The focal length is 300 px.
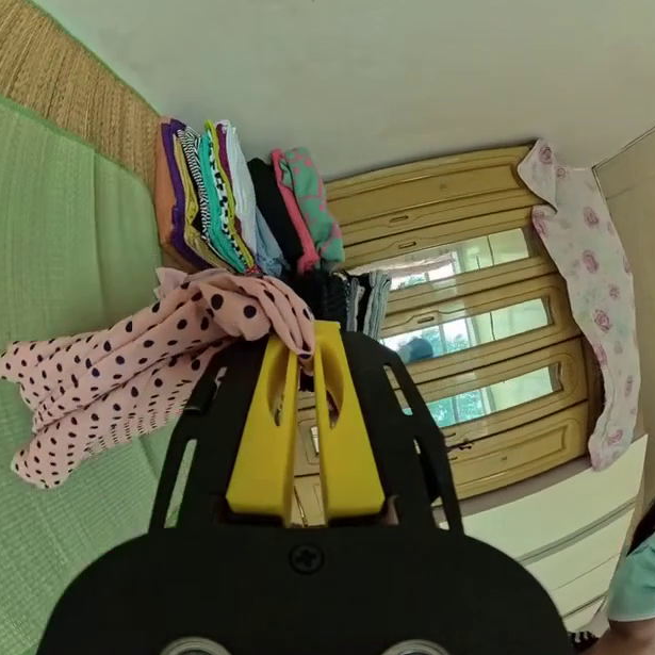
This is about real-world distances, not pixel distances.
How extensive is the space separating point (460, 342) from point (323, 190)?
39.55 inches

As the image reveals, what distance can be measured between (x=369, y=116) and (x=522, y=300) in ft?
3.89

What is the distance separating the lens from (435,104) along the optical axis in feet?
3.26

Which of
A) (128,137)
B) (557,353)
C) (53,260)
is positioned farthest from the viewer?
(557,353)

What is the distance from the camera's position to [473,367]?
1481 mm

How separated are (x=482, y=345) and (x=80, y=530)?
1.68m

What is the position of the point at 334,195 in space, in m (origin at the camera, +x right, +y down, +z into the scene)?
(0.045, -0.692, 1.494)

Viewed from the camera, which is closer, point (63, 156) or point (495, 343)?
point (63, 156)

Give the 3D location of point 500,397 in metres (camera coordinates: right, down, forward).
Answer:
(0.956, 0.378, 1.482)

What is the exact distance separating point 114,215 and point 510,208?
170.1 centimetres

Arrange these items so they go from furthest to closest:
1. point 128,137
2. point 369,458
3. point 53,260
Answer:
point 128,137 → point 53,260 → point 369,458

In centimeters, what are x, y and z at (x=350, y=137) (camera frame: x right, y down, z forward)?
(11.1, -81.3, 114.7)

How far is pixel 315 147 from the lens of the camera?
116.7cm

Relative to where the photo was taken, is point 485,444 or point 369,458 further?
point 485,444

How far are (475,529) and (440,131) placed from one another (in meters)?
2.21

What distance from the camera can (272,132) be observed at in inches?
39.03

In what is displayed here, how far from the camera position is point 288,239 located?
3.567ft

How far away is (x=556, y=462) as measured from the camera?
4.747ft

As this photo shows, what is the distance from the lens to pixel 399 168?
1439 millimetres

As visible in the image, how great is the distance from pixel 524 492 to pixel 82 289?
2177 mm

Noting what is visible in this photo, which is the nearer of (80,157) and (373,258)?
(80,157)

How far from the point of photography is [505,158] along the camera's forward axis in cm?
134.8

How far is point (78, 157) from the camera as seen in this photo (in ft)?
1.29
